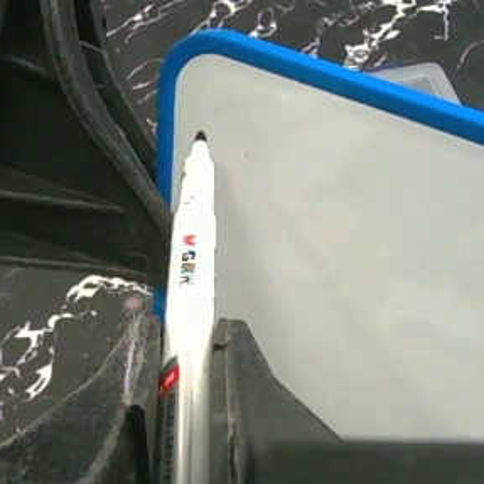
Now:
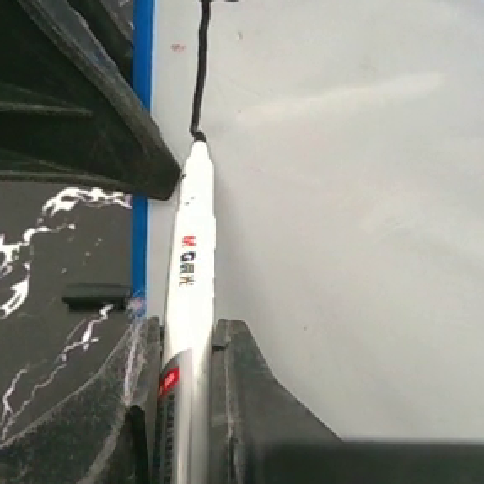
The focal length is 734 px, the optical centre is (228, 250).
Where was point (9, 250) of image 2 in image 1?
[34, 335]
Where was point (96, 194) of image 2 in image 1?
[117, 282]
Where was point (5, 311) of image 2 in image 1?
[30, 394]
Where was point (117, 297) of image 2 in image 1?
hidden
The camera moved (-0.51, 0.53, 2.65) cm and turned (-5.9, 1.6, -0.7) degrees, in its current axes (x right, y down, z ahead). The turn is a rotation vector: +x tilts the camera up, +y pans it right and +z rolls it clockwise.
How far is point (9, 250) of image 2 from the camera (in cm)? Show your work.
In image 1: (34, 335)
Lens distortion: small
Corrected for the turn = (34, 335) rotated by (5.9, -1.6, 0.7) degrees = (13, 257)
Shift in y = 257 - 250 = 7 px, too small to triangulate
Depth ≈ 47.5 cm
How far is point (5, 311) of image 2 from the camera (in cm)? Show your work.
In image 1: (30, 394)
Lens distortion: small
Corrected for the turn = (30, 394) rotated by (5.9, -1.6, 0.7) degrees = (10, 315)
Shift in x = 10 - 5 = 5 px, too small to triangulate
Depth ≈ 45.2 cm
